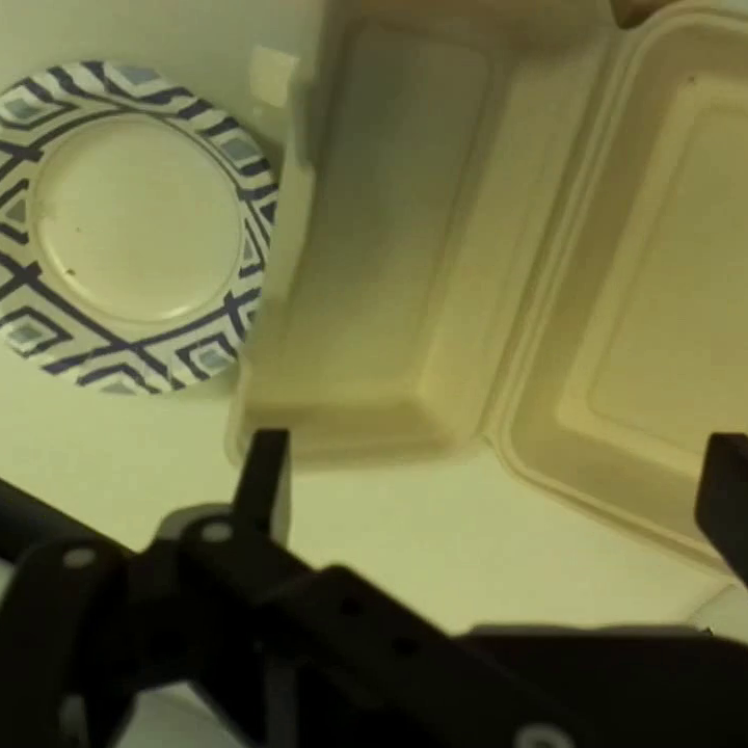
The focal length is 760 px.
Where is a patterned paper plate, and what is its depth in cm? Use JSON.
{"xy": [137, 217], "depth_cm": 36.5}
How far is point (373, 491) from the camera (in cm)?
43.6
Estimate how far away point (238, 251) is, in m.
0.369
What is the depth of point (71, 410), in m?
0.407
